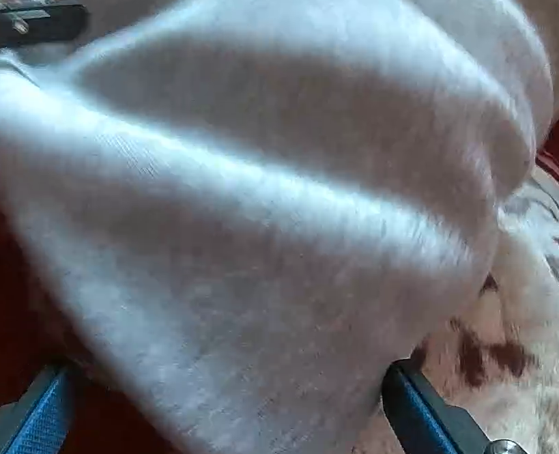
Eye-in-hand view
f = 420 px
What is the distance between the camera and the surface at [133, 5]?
roughly 14.8 centimetres
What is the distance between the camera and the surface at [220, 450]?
roughly 9.8 centimetres
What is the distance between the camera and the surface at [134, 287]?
roughly 10.5 centimetres
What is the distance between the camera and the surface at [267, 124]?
roughly 12.0 centimetres
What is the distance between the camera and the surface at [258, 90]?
roughly 11.9 centimetres
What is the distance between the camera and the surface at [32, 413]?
roughly 7.5 centimetres
